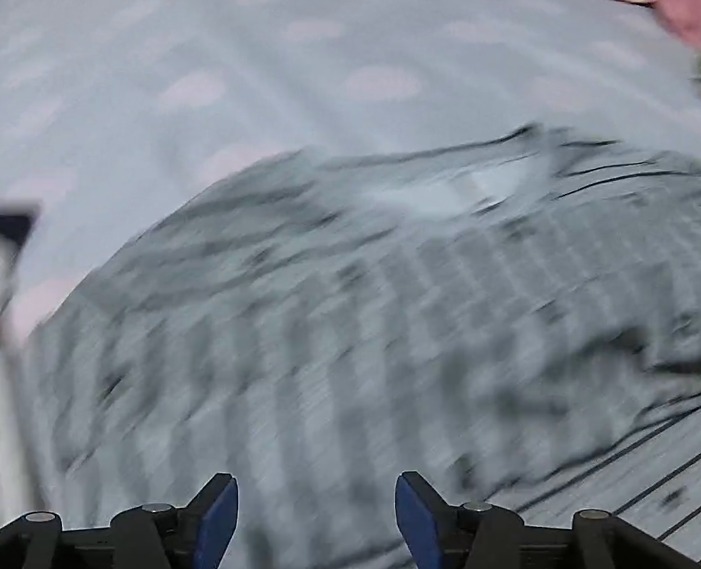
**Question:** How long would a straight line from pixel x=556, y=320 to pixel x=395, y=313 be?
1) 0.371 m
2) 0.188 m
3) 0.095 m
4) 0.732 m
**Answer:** 3

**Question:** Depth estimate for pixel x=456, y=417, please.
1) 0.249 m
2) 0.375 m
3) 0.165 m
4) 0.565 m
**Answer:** 1

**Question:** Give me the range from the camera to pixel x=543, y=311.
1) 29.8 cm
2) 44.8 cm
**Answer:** 1

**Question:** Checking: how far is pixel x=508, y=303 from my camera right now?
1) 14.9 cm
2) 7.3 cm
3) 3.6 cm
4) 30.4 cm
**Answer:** 4

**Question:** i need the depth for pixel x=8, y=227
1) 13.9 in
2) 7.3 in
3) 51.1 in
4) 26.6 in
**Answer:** 1

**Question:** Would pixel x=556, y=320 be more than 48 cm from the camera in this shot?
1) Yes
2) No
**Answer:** 2

